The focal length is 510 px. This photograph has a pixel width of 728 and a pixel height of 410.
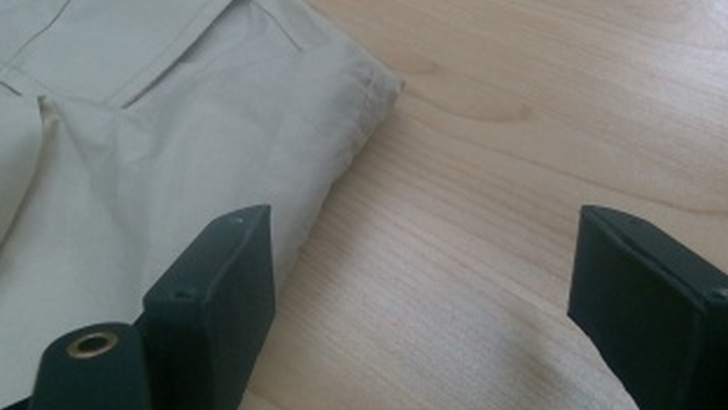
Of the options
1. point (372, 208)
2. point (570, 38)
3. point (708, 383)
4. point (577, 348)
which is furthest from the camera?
point (570, 38)

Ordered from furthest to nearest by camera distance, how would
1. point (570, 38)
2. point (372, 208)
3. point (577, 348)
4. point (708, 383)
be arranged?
point (570, 38) > point (372, 208) > point (577, 348) > point (708, 383)

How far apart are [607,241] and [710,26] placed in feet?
0.430

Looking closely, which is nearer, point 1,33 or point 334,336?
point 334,336

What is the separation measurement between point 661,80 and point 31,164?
0.619ft

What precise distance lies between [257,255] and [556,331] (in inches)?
3.16

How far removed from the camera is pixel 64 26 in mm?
173

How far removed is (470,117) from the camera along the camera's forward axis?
15.7 centimetres

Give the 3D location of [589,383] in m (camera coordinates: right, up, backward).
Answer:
(0.054, -0.042, -0.118)

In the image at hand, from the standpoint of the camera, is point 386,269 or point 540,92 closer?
point 386,269

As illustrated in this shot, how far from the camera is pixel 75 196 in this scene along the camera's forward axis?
0.142 metres

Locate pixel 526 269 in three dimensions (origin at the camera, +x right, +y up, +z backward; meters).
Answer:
(0.043, -0.017, -0.132)

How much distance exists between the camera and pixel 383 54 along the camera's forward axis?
0.561ft

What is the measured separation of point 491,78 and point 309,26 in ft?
0.203

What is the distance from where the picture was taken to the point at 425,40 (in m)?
0.173

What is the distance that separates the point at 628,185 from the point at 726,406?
86mm

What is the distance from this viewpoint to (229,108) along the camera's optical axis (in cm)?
12.6

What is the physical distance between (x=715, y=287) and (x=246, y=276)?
0.220 feet

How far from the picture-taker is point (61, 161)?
0.478 feet

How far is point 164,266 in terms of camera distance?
0.103 m

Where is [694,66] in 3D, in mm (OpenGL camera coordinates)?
(107, 45, -160)

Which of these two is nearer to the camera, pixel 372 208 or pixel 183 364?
pixel 183 364

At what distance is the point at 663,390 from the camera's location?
7.0 cm
